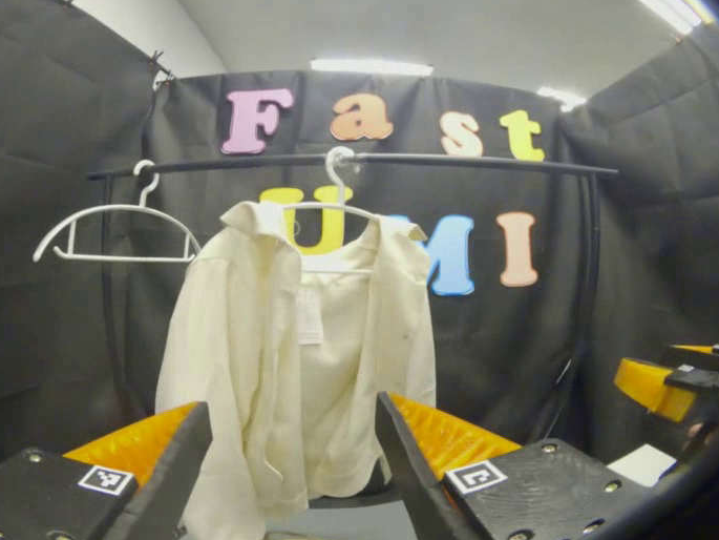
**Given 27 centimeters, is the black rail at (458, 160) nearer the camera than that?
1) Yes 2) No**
2

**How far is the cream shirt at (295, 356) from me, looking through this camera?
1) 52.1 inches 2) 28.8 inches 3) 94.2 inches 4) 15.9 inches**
4

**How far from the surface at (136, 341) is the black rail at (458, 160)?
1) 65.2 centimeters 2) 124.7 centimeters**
2

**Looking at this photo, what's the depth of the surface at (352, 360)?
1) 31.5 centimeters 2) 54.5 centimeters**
2

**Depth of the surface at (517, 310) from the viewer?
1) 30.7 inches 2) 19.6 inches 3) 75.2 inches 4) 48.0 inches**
4

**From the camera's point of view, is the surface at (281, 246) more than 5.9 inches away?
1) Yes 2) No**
1

